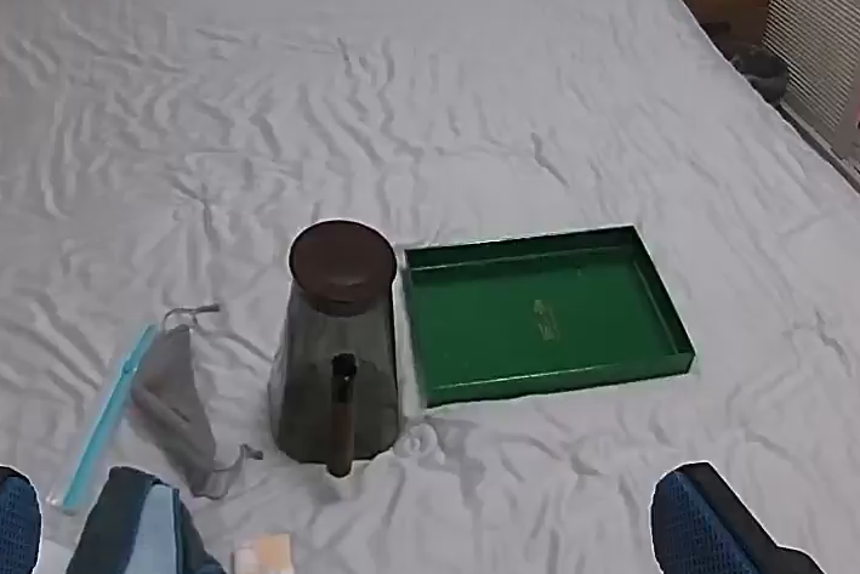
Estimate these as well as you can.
Compare the depth of the brown lid and the green tray. Which is farther?
The green tray.

dist the blue cloth at (142, 551) to the brown lid at (337, 261), in m?
0.360 meters.

Is the brown lid more than 0.06 meters in width?
Yes.

